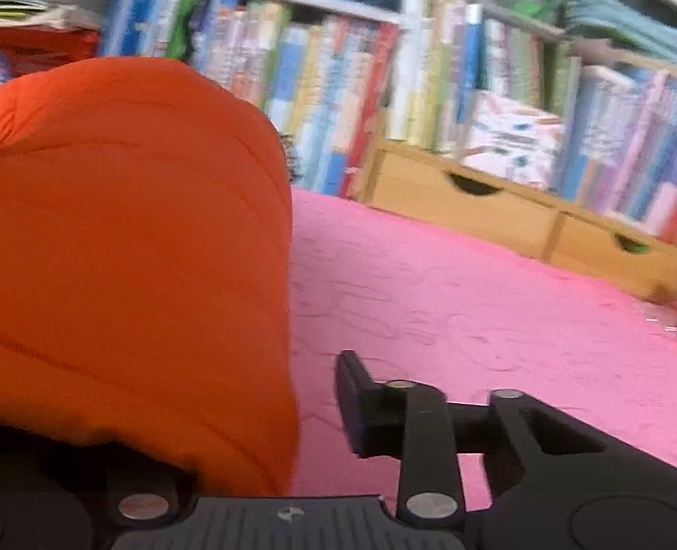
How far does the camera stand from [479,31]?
1.855 feet

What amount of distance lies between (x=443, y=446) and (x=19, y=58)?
679 millimetres

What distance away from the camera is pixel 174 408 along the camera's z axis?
0.076 m

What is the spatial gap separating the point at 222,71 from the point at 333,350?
430mm

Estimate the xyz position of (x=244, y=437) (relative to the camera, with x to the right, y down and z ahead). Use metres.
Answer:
(-0.016, 0.028, 0.080)

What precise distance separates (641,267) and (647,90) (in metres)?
0.234

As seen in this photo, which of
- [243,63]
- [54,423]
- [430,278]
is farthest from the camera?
[243,63]

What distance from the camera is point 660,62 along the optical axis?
53.7cm

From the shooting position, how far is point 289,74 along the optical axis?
1.898 feet

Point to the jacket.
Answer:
(50, 254)

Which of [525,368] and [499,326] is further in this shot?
[499,326]

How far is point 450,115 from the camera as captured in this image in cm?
60.2

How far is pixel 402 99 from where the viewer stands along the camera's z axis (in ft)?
1.969

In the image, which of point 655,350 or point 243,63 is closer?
point 655,350

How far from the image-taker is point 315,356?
0.862ft

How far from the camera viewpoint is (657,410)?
12.02 inches

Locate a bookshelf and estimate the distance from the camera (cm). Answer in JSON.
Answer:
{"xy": [410, 76], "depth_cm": 58.9}

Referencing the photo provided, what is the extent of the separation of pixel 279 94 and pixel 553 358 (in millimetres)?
446

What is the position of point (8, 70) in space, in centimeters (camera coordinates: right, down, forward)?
(-43.3, -27.0, 50.6)
